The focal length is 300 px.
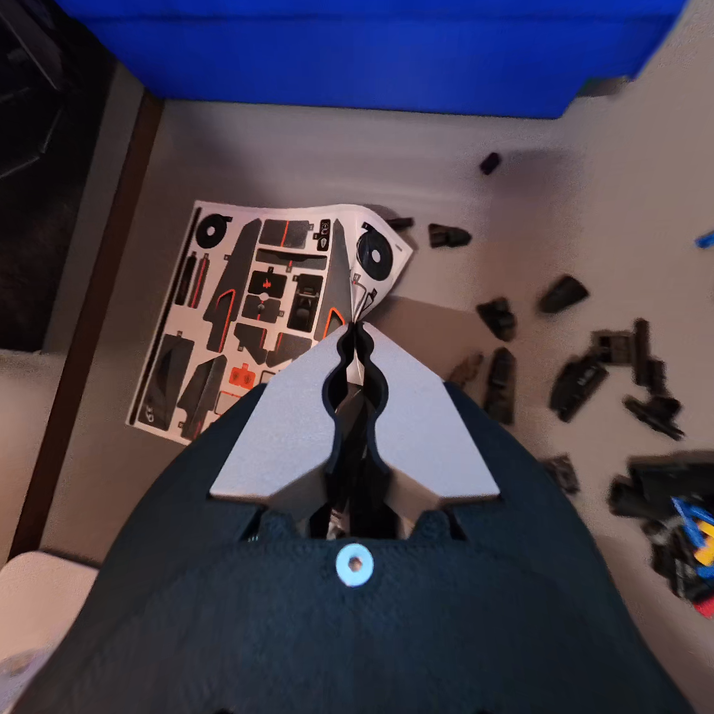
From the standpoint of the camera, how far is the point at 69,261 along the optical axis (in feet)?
0.685

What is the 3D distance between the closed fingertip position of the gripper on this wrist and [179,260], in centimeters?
13.2

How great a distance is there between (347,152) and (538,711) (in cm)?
22.7

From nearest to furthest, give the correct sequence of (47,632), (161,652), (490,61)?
(161,652), (490,61), (47,632)

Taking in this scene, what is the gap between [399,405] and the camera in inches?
3.41

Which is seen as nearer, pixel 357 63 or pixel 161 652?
pixel 161 652

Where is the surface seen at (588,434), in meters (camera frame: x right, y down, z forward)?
(0.112, 0.038, 0.145)

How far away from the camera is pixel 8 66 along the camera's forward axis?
168 millimetres

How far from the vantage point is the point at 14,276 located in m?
0.184

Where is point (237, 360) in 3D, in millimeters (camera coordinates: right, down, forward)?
(-72, 2, 180)

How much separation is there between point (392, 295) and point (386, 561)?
13.9 cm

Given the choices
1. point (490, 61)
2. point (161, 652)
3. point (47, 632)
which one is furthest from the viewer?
point (47, 632)

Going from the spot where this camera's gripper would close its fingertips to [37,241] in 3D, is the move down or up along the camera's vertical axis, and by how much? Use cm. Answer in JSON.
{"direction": "up", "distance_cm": 5.9}

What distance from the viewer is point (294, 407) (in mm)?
86

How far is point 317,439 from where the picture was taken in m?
0.076

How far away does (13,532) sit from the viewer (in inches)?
7.45

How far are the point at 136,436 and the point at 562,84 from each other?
29.9 centimetres

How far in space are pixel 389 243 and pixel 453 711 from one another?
0.515ft

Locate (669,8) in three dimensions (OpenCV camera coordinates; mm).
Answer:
(113, -126, 109)

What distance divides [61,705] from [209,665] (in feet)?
0.056

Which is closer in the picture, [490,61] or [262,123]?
[490,61]

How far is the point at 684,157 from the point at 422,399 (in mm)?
198

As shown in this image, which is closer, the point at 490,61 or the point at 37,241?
the point at 490,61

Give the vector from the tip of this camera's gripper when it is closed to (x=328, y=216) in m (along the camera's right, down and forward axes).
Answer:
(-0.016, -0.064, 0.018)

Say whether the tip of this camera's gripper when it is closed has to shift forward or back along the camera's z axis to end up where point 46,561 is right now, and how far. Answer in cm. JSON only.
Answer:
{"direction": "forward", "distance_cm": 2.6}

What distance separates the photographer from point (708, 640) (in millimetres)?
127

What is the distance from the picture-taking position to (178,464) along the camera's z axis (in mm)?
70
